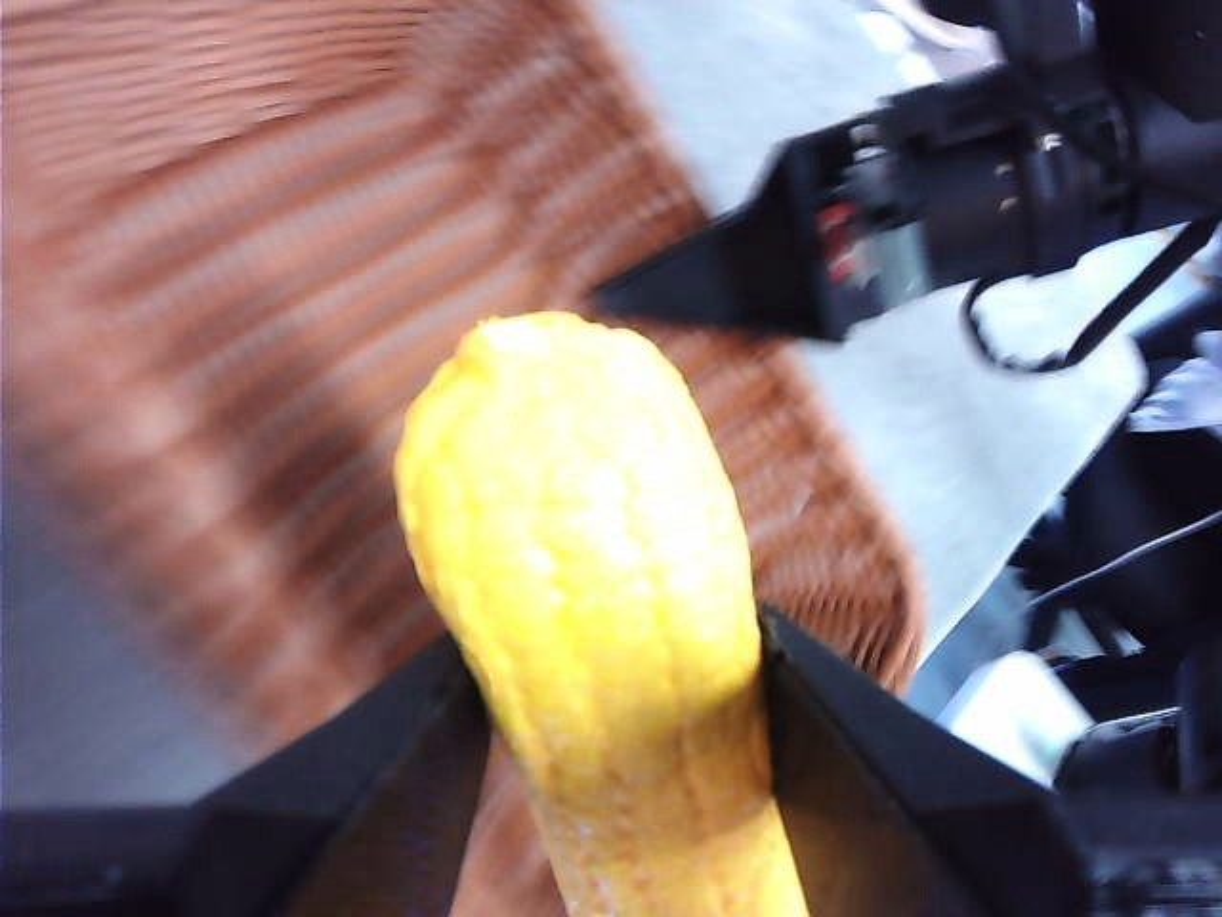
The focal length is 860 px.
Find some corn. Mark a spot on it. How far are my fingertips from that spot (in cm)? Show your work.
Where the fingertips would meet: at (625, 635), depth ≈ 13.3 cm
Corn: at (583, 612), depth ≈ 11.5 cm
Forward = object depth - fingertip depth = 11.5 - 13.3 = -1.8 cm
Right of the fingertips ≈ -0.6 cm
Down from the fingertips ≈ -0.7 cm
Total distance = sqrt(forward^2 + right^2 + down^2) = sqrt((-1.8)^2 + (-0.6)^2 + (-0.7)^2) = 2.0 cm
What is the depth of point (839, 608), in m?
0.321
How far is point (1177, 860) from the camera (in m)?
0.065
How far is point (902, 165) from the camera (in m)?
0.260
